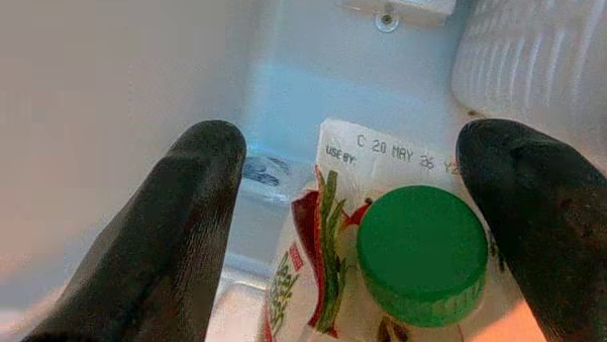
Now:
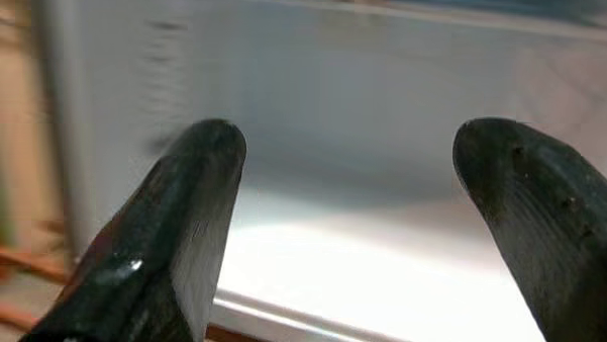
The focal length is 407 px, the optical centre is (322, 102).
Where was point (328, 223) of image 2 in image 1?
out of view
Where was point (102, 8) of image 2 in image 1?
out of view
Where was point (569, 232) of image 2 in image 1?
on the gripper
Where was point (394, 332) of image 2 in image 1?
out of view
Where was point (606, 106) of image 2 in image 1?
out of view
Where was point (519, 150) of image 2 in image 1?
on the gripper
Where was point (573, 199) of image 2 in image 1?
on the gripper
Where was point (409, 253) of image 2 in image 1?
out of view
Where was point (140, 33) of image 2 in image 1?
out of view
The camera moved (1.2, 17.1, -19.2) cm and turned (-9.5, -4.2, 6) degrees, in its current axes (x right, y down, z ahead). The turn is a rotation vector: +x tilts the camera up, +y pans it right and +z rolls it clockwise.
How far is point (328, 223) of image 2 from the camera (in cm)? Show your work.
Same point in image 1: out of view, so can't triangulate
Estimated depth ≈ 35.0 cm
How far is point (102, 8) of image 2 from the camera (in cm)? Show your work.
Same point in image 1: out of view, so can't triangulate
Estimated depth ≈ 26.2 cm
